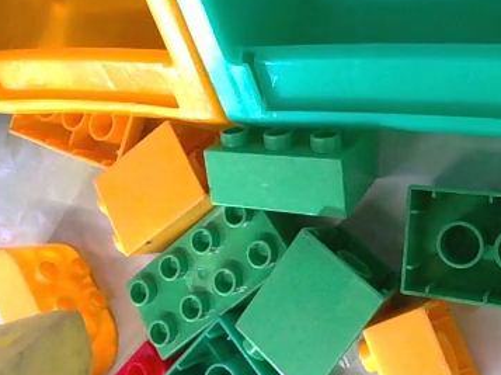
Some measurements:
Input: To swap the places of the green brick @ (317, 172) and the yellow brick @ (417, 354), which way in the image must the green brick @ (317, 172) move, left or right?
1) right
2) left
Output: 1) right
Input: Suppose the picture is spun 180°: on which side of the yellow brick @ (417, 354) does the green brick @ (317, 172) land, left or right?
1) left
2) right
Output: 2) right
